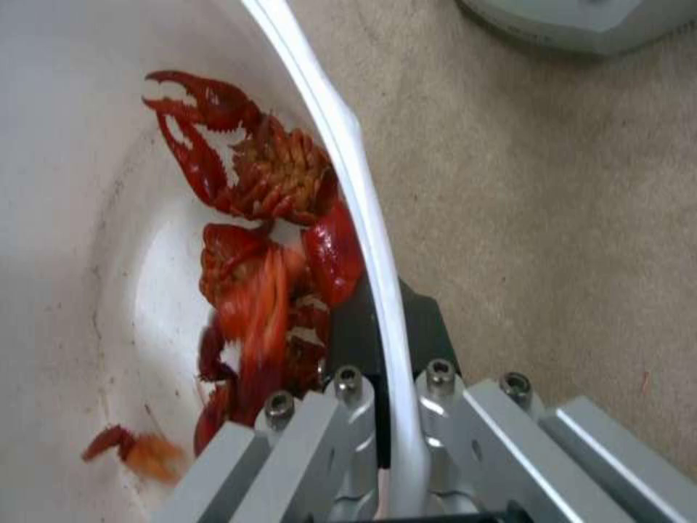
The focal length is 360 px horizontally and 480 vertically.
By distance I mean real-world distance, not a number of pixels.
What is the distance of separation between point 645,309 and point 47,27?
74.2cm

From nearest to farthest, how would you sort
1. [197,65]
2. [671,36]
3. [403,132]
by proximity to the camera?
[197,65] < [671,36] < [403,132]

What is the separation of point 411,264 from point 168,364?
613 mm

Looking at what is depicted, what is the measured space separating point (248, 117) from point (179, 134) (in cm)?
3.9

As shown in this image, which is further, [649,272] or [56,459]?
[649,272]

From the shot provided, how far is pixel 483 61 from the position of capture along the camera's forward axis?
688 millimetres

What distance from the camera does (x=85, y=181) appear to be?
7.33 inches

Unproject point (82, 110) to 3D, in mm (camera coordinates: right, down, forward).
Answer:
(-129, -56, 171)

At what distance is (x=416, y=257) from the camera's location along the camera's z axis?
2.481 feet

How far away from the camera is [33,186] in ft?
0.568

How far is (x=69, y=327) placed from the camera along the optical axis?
193 millimetres

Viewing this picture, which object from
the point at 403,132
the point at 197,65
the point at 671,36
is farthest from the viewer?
the point at 403,132

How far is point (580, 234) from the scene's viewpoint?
61.2 centimetres

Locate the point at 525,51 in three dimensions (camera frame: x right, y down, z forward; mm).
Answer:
(326, -295, 649)

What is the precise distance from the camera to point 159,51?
0.160 meters

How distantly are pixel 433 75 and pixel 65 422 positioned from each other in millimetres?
734

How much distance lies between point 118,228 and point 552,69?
2.292 feet

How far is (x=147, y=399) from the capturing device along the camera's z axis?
19.9cm

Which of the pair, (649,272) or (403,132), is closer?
(649,272)

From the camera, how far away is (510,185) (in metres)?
0.668

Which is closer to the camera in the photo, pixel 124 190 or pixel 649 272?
pixel 124 190

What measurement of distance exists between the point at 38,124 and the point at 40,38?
0.030 metres

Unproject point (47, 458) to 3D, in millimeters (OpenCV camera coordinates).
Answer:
(-154, 74, 180)
